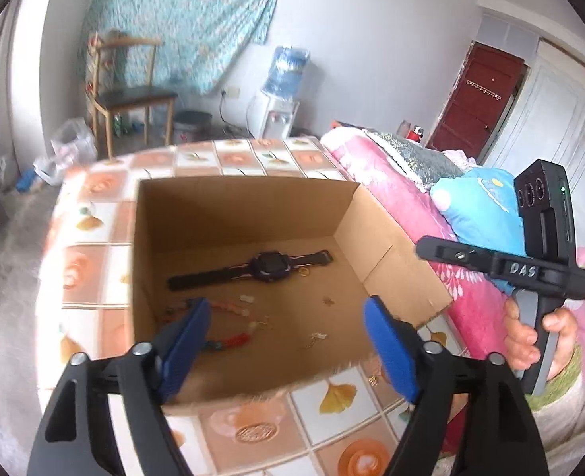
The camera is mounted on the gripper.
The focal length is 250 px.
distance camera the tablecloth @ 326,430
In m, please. Approx. 0.196 metres
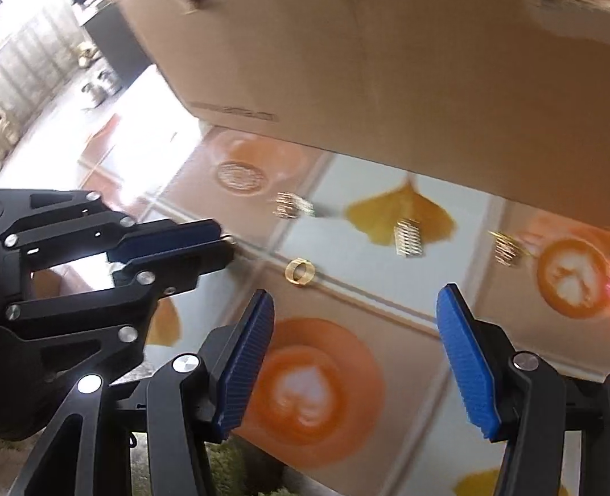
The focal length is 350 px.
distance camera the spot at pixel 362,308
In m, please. Approx. 0.149 metres
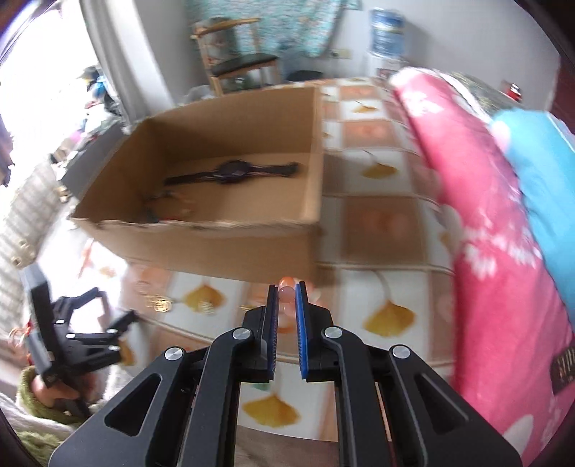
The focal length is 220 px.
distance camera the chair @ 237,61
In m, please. Approx. 1.056 metres
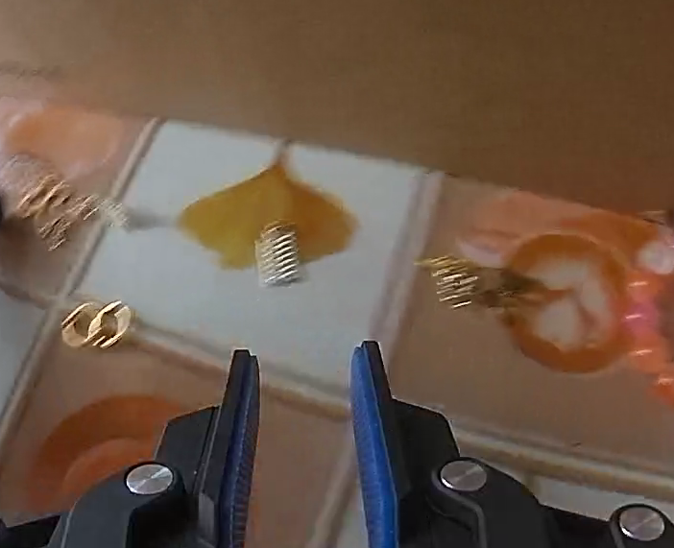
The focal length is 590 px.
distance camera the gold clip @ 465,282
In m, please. Approx. 0.158 metres
